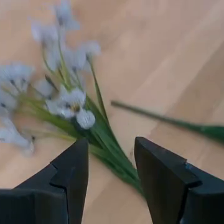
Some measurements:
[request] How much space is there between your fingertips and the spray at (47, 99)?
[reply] 5.2 inches
